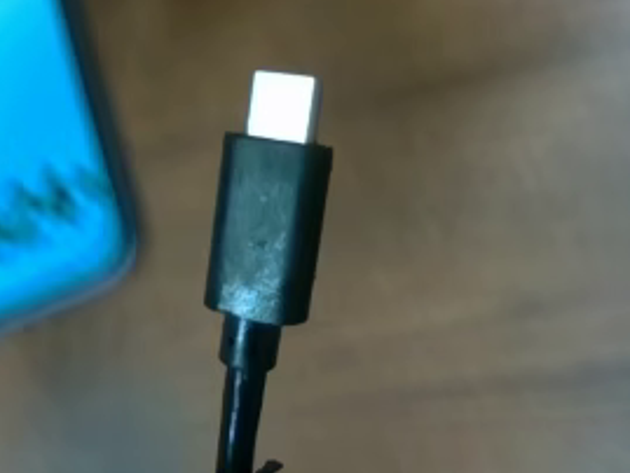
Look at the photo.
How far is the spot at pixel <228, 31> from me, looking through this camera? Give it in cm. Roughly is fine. 33 cm
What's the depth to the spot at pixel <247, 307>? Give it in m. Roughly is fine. 0.09 m
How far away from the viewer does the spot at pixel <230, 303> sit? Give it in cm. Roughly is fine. 9 cm
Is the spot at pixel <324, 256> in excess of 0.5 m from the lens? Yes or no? No
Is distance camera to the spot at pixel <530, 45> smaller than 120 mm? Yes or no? No
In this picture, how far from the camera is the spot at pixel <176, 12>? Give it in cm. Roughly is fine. 34 cm
